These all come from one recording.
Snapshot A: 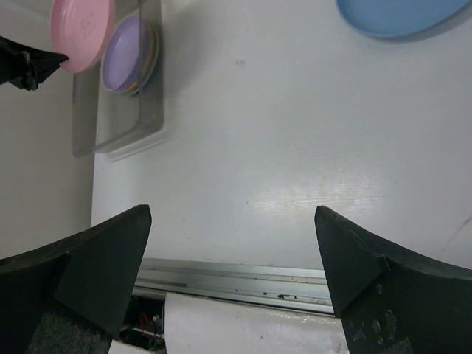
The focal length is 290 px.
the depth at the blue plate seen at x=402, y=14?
approx. 15.4 inches
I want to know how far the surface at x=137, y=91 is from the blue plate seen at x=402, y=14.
approx. 24.3 inches
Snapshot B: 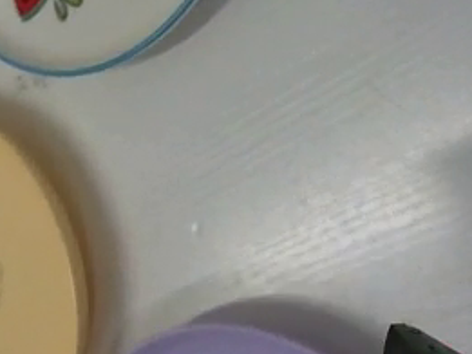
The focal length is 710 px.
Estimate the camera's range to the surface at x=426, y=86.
approx. 10.5 inches
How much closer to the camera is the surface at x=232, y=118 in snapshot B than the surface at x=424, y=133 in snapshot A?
2.2 inches
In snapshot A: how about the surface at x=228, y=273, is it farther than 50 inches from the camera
no
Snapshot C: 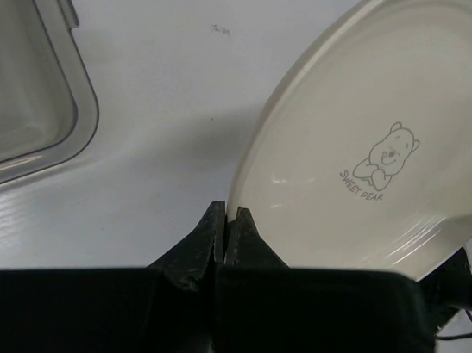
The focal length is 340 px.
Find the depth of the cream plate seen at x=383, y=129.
approx. 6.6 inches
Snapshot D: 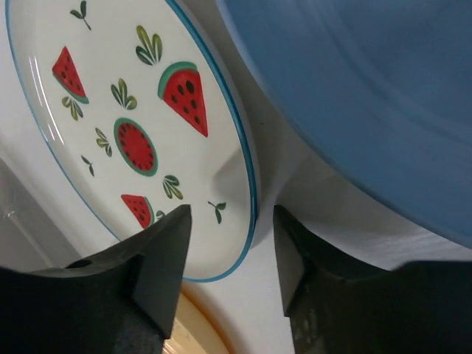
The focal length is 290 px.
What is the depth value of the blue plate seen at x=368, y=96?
approx. 3.4 inches
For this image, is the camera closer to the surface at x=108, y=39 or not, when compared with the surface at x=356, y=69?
no
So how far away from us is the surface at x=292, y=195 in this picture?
approx. 5.4 inches
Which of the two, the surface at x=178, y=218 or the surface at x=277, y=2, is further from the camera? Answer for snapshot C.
the surface at x=277, y=2
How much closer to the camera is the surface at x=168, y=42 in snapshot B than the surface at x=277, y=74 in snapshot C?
5.2 inches
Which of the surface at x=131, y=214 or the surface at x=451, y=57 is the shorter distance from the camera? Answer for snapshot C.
the surface at x=451, y=57
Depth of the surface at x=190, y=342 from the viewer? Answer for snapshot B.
approx. 12.6 inches
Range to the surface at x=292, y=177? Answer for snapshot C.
approx. 6.2 inches
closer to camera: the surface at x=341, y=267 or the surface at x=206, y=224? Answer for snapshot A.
the surface at x=341, y=267
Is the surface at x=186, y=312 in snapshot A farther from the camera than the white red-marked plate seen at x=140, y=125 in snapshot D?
yes
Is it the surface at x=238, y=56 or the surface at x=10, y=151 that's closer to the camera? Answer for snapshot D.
the surface at x=238, y=56
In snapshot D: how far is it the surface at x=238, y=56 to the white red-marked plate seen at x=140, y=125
approx. 3.4 inches
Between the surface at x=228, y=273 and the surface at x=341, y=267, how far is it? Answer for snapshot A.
approx. 17.8 inches
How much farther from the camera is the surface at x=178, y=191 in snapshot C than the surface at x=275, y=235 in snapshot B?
2.7 inches
